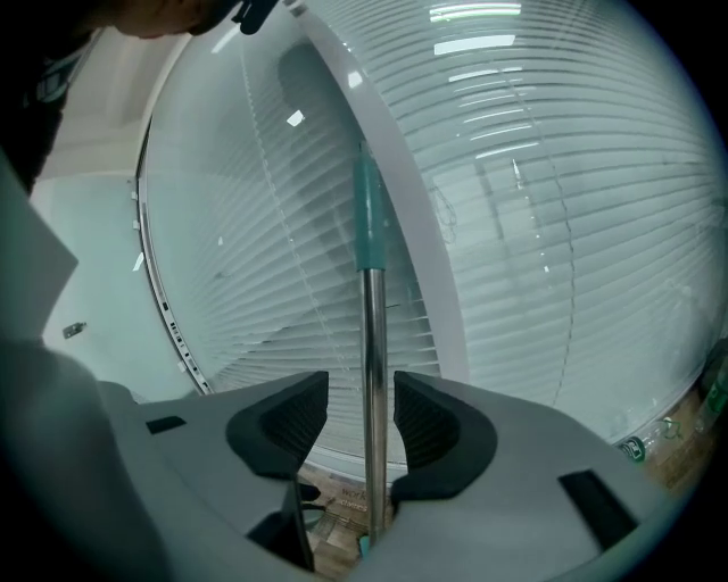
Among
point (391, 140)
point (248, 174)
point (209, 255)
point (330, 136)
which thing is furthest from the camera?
point (209, 255)

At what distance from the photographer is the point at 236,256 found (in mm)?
285

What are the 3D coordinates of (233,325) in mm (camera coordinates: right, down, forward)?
(-313, 92, 357)

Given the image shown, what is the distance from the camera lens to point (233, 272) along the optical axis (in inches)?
11.74

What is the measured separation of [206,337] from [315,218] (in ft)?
1.99

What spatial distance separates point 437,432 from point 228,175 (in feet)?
1.42

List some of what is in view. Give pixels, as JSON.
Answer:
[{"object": "teal sleeve", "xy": [366, 217]}]

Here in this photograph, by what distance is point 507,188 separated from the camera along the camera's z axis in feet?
0.41

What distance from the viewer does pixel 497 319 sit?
0.17 m

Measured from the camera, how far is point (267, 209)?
0.755 ft

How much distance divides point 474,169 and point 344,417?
1.579 ft

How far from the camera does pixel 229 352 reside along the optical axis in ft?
1.39

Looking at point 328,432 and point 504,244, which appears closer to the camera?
point 504,244

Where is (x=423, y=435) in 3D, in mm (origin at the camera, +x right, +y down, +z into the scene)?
(32, 78, 72)

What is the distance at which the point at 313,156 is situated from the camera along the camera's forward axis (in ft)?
0.59

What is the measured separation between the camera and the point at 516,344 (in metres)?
0.17

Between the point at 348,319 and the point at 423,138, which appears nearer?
the point at 423,138

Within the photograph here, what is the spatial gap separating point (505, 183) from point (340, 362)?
1.064 feet
